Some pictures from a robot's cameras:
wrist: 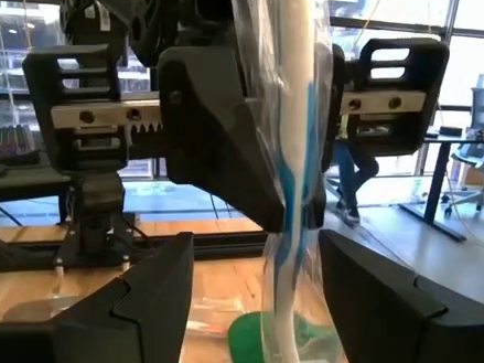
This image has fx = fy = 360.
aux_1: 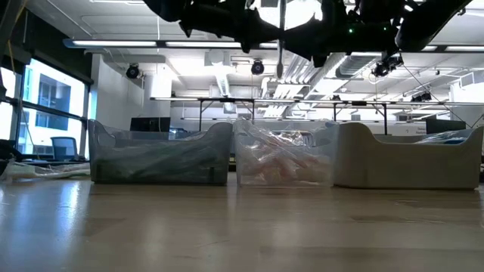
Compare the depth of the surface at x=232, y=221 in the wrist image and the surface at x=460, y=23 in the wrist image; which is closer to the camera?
the surface at x=232, y=221 in the wrist image
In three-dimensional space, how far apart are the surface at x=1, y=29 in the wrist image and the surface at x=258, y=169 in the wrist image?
12.6ft
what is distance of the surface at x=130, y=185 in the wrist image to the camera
12.0ft
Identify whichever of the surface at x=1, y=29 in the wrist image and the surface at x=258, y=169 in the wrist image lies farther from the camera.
the surface at x=1, y=29 in the wrist image
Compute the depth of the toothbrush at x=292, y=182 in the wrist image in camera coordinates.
0.3ft
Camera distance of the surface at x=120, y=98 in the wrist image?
0.5ft
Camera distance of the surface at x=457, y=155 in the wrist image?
11.8ft
